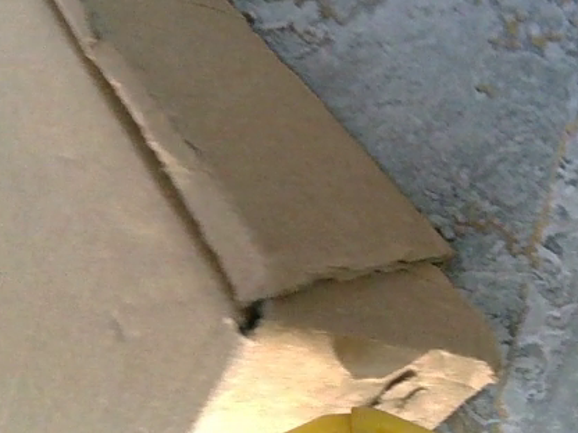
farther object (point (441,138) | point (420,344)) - point (441,138)
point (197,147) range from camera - 9.7 cm
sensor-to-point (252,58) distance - 13.4 cm
